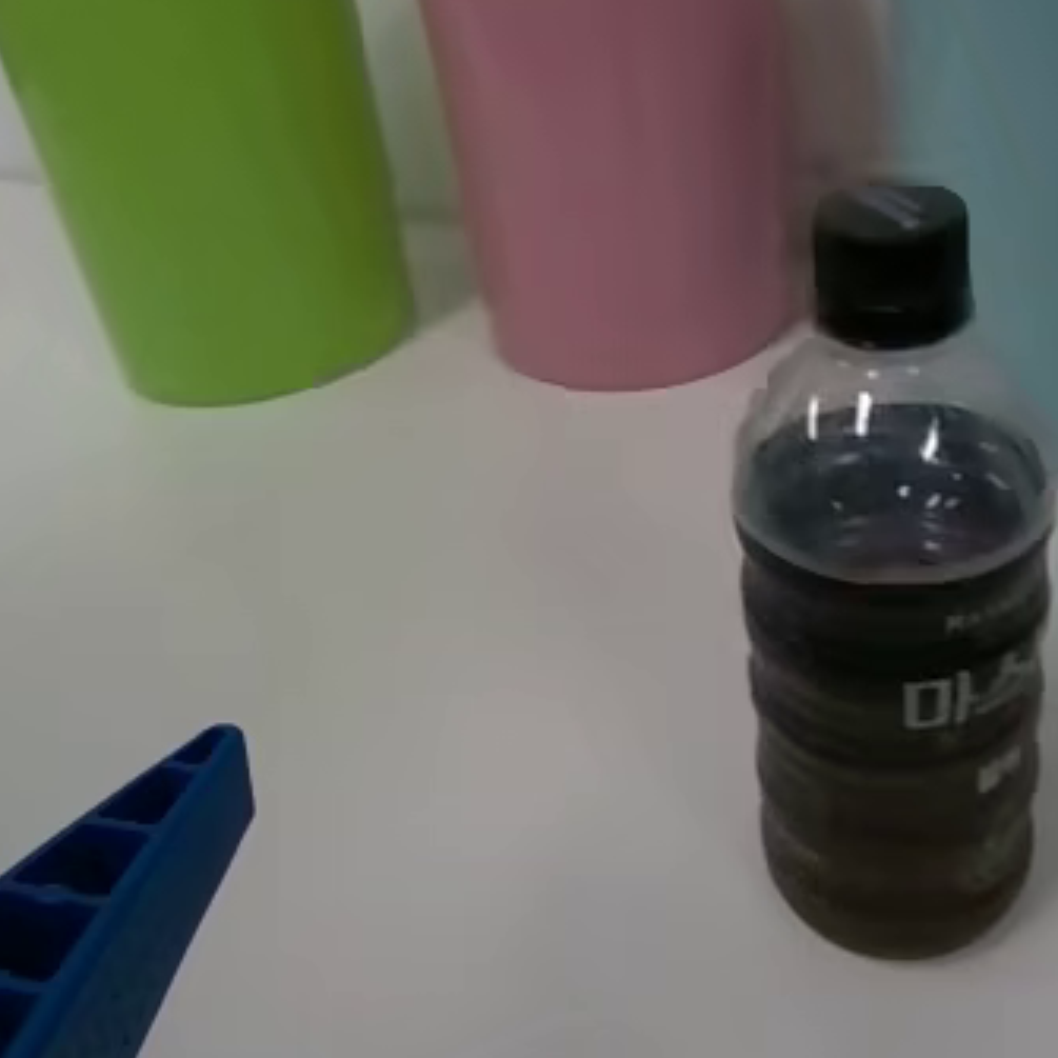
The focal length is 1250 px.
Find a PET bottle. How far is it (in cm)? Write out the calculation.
Pixel: (895, 595)
Endpoints: (740, 573), (1046, 573)
Span in pixels = 1046 - 740 = 306 px
Real span ≈ 6.2 cm
Depth = focal length * real span / span in pixels = 1250 * 6.2 / 306 = 25.3 cm
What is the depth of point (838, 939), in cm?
29.8
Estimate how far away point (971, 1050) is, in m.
0.276
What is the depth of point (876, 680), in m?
0.249
